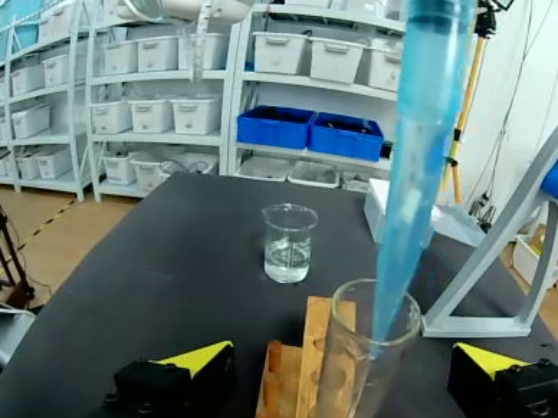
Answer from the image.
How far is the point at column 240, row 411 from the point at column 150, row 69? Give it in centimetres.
208.5
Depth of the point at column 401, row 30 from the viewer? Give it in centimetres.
137.1
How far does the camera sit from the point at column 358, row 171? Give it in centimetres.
222.6
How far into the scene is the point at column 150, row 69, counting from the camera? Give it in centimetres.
176.3
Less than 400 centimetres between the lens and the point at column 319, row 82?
Yes
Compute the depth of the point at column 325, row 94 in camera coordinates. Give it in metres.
2.100
